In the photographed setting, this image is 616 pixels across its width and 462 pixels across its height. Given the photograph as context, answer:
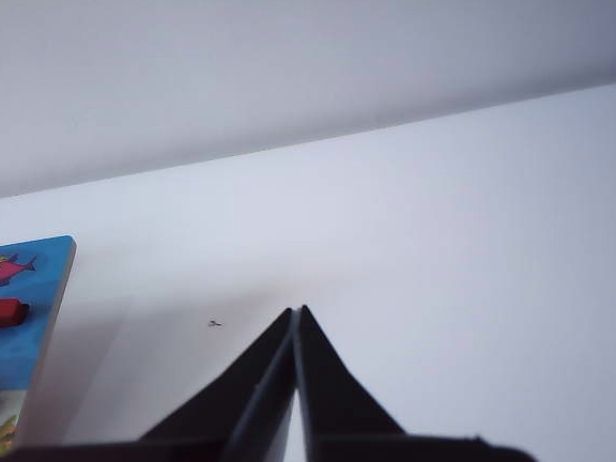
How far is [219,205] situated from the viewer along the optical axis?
468mm

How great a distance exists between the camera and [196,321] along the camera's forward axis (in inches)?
12.67

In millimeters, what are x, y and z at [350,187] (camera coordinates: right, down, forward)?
(39, -40, 449)

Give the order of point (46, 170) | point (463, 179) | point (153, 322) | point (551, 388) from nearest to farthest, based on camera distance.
point (551, 388) → point (153, 322) → point (463, 179) → point (46, 170)

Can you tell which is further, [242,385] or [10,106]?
[10,106]

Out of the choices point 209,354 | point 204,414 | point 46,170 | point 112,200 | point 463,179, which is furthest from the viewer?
point 46,170

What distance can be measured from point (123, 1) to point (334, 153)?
26.3 cm

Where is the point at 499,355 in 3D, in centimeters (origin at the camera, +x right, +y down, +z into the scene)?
(10.0, 6.5, 24.9)

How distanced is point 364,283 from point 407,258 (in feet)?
0.130

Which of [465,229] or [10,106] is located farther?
[10,106]

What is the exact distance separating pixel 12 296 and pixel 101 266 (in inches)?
5.07

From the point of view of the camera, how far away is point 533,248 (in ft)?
1.054

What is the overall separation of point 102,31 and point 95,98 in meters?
0.074

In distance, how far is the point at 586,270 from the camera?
294 mm

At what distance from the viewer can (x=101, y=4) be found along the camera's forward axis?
507 millimetres

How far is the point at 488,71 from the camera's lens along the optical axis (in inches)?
22.40

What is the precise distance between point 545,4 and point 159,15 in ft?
1.370

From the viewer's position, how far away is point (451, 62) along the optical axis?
56.1 centimetres

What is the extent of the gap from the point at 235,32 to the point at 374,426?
0.528m

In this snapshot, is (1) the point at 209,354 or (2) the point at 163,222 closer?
(1) the point at 209,354

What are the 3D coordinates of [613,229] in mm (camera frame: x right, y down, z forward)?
(207, -1, 325)

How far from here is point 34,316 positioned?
0.270 meters

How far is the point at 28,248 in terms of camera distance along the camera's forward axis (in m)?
0.305
